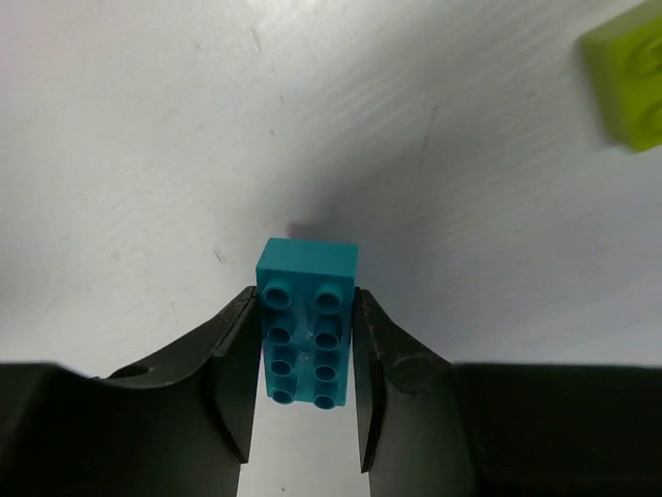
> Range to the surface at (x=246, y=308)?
12.1 cm
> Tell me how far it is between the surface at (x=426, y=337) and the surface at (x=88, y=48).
17.2 cm
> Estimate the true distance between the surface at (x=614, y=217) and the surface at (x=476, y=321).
6.4 cm
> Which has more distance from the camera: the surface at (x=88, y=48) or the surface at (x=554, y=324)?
The surface at (x=554, y=324)
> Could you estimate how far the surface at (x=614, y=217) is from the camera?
14.2 cm
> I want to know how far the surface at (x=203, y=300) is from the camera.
18.9 cm
